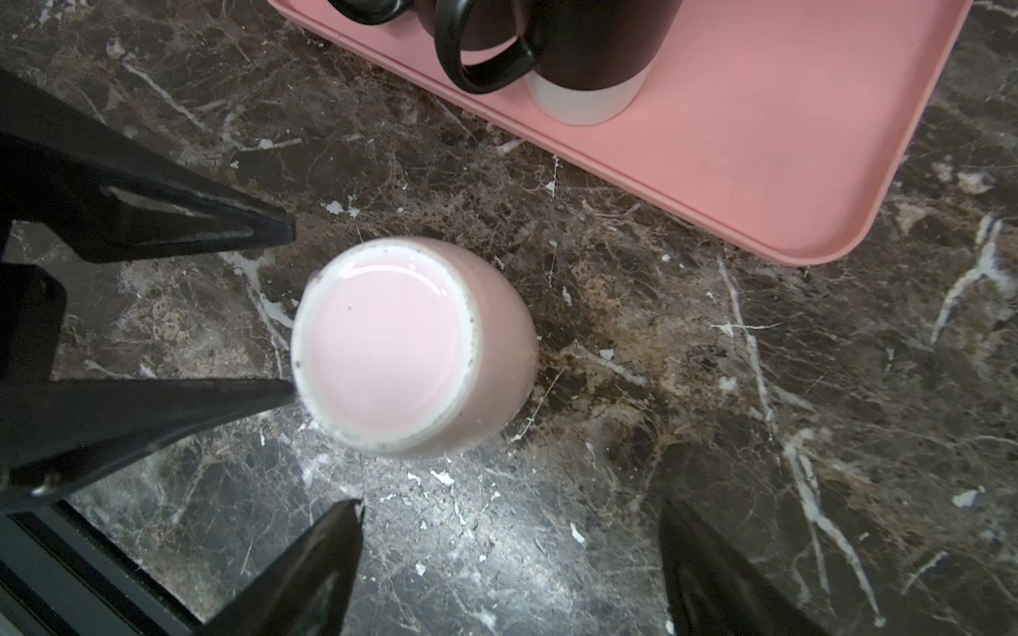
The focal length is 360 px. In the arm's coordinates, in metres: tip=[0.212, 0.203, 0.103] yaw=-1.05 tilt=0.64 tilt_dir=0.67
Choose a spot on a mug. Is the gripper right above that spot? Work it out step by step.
Mug: pixel (407, 347)
Where the gripper would land: (524, 447)
Offset right in the picture ≈ -0.024 m
Offset up in the picture ≈ 0.043 m
Picture right, in the arm's axes = (cos(yaw), sin(yaw)) = (cos(-1.05), sin(-1.05)) = (0.498, -0.867)
Picture up, in the arm's axes = (-sin(yaw), cos(yaw)) = (0.867, 0.498)
Move = offset right × picture right + offset up × picture up = -0.024 × (0.498, -0.867) + 0.043 × (0.867, 0.498) = (0.025, 0.042) m
New position = tip + move = (0.212, 0.203) + (0.025, 0.042) = (0.237, 0.245) m
Length of the move = √(0.025² + 0.042²) = 0.049 m
Lined up (within 0.02 m)? 0.049 ≥ 0.02, so no
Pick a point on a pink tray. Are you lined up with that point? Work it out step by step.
Pink tray: pixel (771, 137)
Where the gripper would land: (524, 447)
Offset right in the picture ≈ 0.136 m
Offset up in the picture ≈ 0.153 m
Picture right, in the arm's axes = (cos(yaw), sin(yaw)) = (cos(-1.05), sin(-1.05)) = (0.498, -0.867)
Picture up, in the arm's axes = (-sin(yaw), cos(yaw)) = (0.867, 0.498)
Move = offset right × picture right + offset up × picture up = 0.136 × (0.498, -0.867) + 0.153 × (0.867, 0.498) = (0.200, -0.042) m
New position = tip + move = (0.212, 0.203) + (0.200, -0.042) = (0.412, 0.161) m
Length of the move = √(0.200² + (-0.042)²) = 0.204 m
Lined up (within 0.02 m)? 0.204 ≥ 0.02, so no
